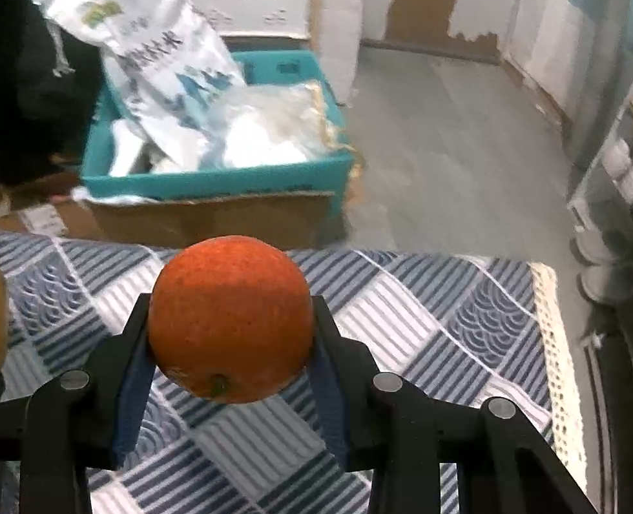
The straight-line distance between the round orange located at column 231, row 319 and the surface at column 430, row 72 is 156.1 cm.
The round orange located at column 231, row 319 has a depth from the camera of 8.8 cm.
The camera sees the surface at column 305, row 162 at a depth of 47.7 cm.
Measured point to point, the surface at column 527, row 77 and the surface at column 305, row 162 are 146.8 cm apart.
The surface at column 542, row 201 and the surface at column 272, row 312 sit about 120.3 cm from each other.
In terms of distance to the camera, between the surface at column 542, row 201 and the surface at column 527, row 77 the larger belongs to the surface at column 527, row 77.
